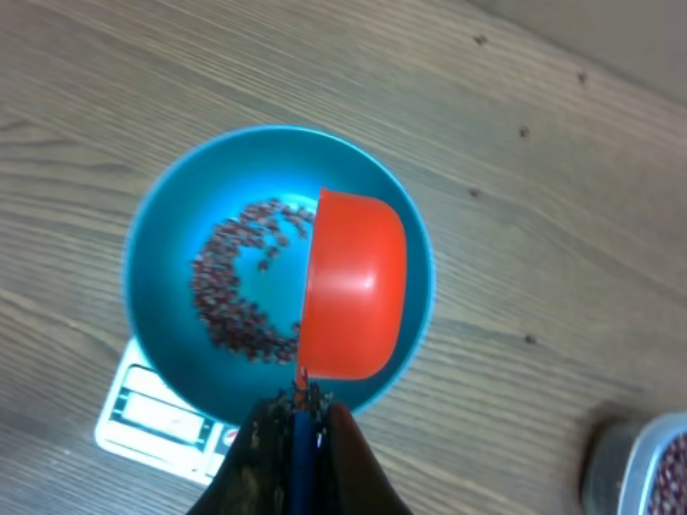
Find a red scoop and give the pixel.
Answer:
(355, 288)

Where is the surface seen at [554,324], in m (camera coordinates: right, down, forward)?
(0.169, 0.054, 0.384)

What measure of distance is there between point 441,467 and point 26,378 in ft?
1.004

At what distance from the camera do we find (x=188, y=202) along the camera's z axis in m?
0.275

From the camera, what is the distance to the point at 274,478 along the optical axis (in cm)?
6.3

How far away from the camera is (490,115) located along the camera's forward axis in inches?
15.63

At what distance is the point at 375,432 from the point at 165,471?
151mm

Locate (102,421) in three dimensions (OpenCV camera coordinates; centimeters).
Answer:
(-16.2, 11.0, 30.1)

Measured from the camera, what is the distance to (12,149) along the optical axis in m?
0.325

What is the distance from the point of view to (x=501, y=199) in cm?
38.9

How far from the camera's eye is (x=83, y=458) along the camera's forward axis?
0.310m

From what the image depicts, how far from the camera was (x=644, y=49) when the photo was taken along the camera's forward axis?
0.432 metres

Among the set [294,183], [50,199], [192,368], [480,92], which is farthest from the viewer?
[480,92]

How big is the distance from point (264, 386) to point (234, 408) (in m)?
0.037

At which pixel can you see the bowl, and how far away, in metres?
(169, 243), 0.276 metres

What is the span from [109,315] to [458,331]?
0.859ft

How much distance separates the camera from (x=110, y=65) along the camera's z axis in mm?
346

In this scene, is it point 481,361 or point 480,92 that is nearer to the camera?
point 481,361

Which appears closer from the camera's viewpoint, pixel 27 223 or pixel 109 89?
pixel 27 223
